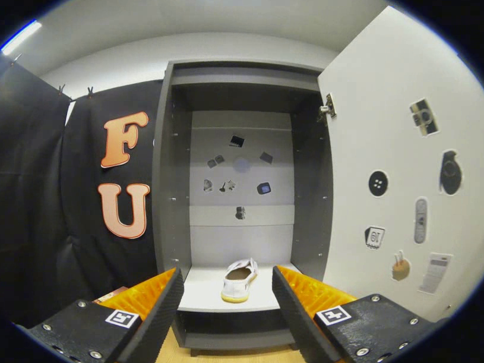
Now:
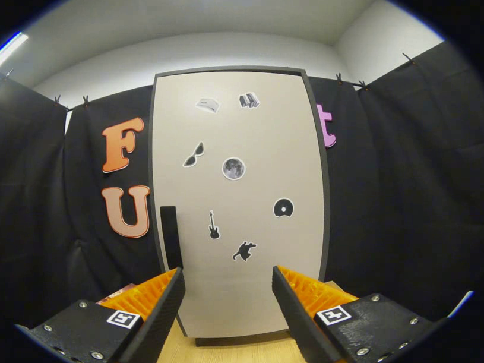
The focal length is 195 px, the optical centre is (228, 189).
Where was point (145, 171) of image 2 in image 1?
[145, 169]
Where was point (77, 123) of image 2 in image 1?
[79, 115]
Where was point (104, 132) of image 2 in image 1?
[106, 125]
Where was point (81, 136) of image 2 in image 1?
[82, 128]
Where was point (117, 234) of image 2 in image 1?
[111, 234]
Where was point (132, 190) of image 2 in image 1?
[130, 188]
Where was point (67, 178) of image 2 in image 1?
[63, 171]
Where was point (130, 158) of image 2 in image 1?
[131, 154]
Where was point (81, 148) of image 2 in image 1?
[80, 140]
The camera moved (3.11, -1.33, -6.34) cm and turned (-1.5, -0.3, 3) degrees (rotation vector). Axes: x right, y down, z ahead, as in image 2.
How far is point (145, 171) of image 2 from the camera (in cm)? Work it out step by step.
Same point in image 1: (145, 169)
Lens distortion: too large to triangulate
Estimated depth ≈ 90.3 cm
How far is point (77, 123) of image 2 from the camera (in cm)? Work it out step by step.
Same point in image 1: (79, 115)
Lens distortion: too large to triangulate
Estimated depth ≈ 90.0 cm
